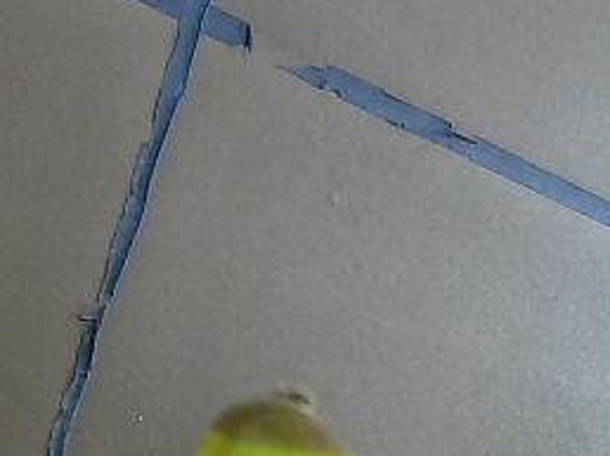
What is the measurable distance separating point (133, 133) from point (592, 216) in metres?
0.231

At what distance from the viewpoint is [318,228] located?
424 mm

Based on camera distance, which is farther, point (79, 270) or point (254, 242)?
point (254, 242)

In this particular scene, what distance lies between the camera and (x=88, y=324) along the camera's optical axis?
37.0cm

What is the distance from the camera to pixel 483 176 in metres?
0.472

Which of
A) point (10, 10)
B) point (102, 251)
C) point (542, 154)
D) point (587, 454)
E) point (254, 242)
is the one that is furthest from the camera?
point (587, 454)

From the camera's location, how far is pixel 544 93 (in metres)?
0.488

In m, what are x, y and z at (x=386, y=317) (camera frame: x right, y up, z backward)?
(0.032, -0.036, -0.448)

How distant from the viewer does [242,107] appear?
0.400m

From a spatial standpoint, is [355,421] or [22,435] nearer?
[22,435]

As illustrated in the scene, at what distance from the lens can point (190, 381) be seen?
0.396 meters

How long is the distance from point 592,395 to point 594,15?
0.169 m

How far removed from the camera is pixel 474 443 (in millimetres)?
483

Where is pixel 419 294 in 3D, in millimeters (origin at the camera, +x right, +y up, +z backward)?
(46, -27, -457)

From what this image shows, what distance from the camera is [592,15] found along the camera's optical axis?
1.641ft

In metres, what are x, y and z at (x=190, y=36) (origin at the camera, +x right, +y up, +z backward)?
(-0.040, 0.066, -0.385)

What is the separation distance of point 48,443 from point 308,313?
115mm

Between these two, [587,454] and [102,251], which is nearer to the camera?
[102,251]

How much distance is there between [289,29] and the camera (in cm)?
41.0

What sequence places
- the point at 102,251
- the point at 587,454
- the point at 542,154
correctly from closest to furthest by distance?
the point at 102,251
the point at 542,154
the point at 587,454

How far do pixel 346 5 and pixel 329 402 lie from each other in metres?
0.151

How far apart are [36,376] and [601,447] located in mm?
291

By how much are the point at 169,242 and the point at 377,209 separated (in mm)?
93
